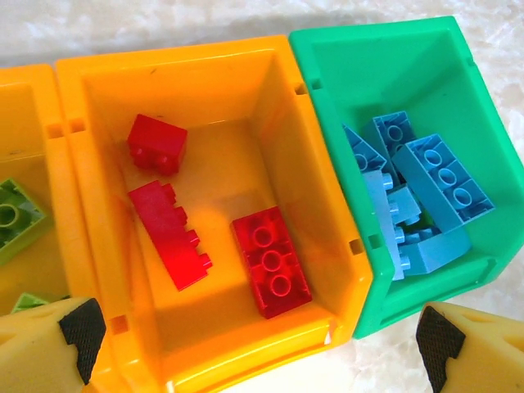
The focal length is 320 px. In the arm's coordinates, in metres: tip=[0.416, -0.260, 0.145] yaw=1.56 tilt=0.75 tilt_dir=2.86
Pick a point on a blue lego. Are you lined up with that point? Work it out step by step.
Blue lego: pixel (453, 200)
Where the gripper would land if lowered vertically: (211, 299)
Offset right in the picture ~ 0.146 m
Offset up in the picture ~ 0.064 m
Picture right, in the arm's axes = (cos(yaw), sin(yaw)) = (cos(1.56), sin(1.56)) = (0.011, 1.000)
Picture up, in the arm's axes = (-sin(yaw), cos(yaw)) = (-1.000, 0.011)
Move = offset right * picture right + offset up * picture up = 0.146 * (0.011, 1.000) + 0.064 * (-1.000, 0.011) = (-0.062, 0.147) m
Target = tip + move = (0.416, -0.260) + (-0.062, 0.147) = (0.354, -0.113) m
Distance to move = sqrt((-0.062)**2 + 0.147**2) = 0.160 m
Lined up (within 0.02 m)? 0.160 >= 0.02, so no
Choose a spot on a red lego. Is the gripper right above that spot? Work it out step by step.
Red lego: pixel (281, 290)
Where the gripper would land if lowered vertically: (211, 299)
Offset right in the picture ~ 0.041 m
Offset up in the picture ~ 0.006 m
Picture right, in the arm's axes = (cos(yaw), sin(yaw)) = (cos(1.56), sin(1.56)) = (0.011, 1.000)
Picture up, in the arm's axes = (-sin(yaw), cos(yaw)) = (-1.000, 0.011)
Move = offset right * picture right + offset up * picture up = 0.041 * (0.011, 1.000) + 0.006 * (-1.000, 0.011) = (-0.006, 0.041) m
Target = tip + move = (0.416, -0.260) + (-0.006, 0.041) = (0.410, -0.219) m
Distance to move = sqrt((-0.006)**2 + 0.041**2) = 0.041 m
Lined up (within 0.02 m)? 0.041 >= 0.02, so no
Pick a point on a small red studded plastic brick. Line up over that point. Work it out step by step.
Small red studded plastic brick: pixel (157, 142)
Where the gripper would land if lowered vertically: (211, 299)
Offset right in the picture ~ -0.041 m
Offset up in the picture ~ 0.092 m
Picture right, in the arm's axes = (cos(yaw), sin(yaw)) = (cos(1.56), sin(1.56)) = (0.011, 1.000)
Picture up, in the arm's axes = (-sin(yaw), cos(yaw)) = (-1.000, 0.011)
Move = offset right * picture right + offset up * picture up = -0.041 * (0.011, 1.000) + 0.092 * (-1.000, 0.011) = (-0.092, -0.040) m
Target = tip + move = (0.416, -0.260) + (-0.092, -0.040) = (0.324, -0.300) m
Distance to move = sqrt((-0.092)**2 + (-0.040)**2) = 0.100 m
Lined up already (within 0.02 m)? 0.100 >= 0.02, so no
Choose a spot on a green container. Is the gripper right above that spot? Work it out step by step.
Green container: pixel (368, 71)
Where the gripper would land if lowered vertically: (211, 299)
Offset right in the picture ~ 0.100 m
Offset up in the picture ~ 0.159 m
Picture right, in the arm's axes = (cos(yaw), sin(yaw)) = (cos(1.56), sin(1.56)) = (0.011, 1.000)
Picture up, in the arm's axes = (-sin(yaw), cos(yaw)) = (-1.000, 0.011)
Move = offset right * picture right + offset up * picture up = 0.100 * (0.011, 1.000) + 0.159 * (-1.000, 0.011) = (-0.158, 0.102) m
Target = tip + move = (0.416, -0.260) + (-0.158, 0.102) = (0.258, -0.158) m
Distance to move = sqrt((-0.158)**2 + 0.102**2) = 0.188 m
Lined up (within 0.02 m)? 0.188 >= 0.02, so no
